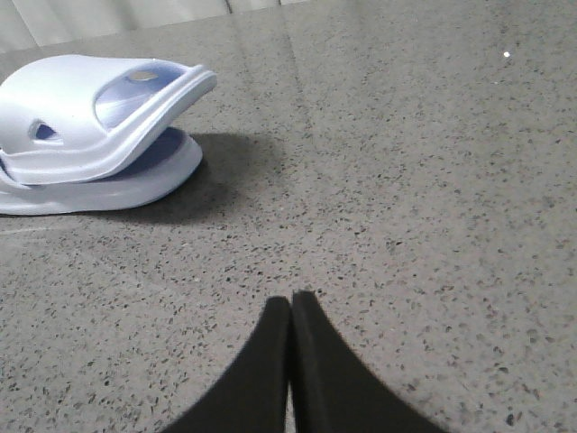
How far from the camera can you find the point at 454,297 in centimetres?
19.2

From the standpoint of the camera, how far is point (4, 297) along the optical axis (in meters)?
0.268

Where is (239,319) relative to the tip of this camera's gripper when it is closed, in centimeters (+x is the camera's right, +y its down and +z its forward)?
(-2.6, 2.2, 9.4)

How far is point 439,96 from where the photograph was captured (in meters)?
0.316

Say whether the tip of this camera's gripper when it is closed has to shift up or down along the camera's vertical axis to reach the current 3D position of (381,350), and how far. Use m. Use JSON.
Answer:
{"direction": "down", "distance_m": 0.027}

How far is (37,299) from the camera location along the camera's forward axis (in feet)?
0.852

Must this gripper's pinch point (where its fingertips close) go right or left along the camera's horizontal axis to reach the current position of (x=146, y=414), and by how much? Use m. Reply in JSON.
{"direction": "left", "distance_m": 0.062}

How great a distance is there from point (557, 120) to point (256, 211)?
0.613 feet

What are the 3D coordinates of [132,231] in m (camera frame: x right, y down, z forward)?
(-0.103, 0.016, 0.286)

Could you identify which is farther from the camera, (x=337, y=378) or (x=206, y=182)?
(x=206, y=182)

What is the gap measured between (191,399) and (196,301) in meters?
0.052

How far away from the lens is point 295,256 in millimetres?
233

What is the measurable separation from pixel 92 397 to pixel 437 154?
22.3 cm

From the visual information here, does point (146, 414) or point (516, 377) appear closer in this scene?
point (516, 377)

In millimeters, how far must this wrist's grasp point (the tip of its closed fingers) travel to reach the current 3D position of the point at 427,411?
76

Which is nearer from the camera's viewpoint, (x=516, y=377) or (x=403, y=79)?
(x=516, y=377)

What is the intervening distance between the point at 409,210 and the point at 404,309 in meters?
0.064

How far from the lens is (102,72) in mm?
262

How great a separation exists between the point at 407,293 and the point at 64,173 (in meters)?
0.207

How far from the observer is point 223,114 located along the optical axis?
38.3cm

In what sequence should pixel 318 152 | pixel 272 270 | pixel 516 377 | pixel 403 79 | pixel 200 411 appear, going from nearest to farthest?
pixel 200 411, pixel 516 377, pixel 272 270, pixel 318 152, pixel 403 79

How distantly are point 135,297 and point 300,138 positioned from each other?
156mm

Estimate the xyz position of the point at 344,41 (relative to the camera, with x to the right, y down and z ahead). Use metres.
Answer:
(0.052, -0.164, 0.437)

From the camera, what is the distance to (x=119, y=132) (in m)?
0.227

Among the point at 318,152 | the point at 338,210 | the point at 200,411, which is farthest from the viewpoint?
the point at 318,152

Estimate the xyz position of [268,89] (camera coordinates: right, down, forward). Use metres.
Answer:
(-0.021, -0.105, 0.397)

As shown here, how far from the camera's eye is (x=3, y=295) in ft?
0.887
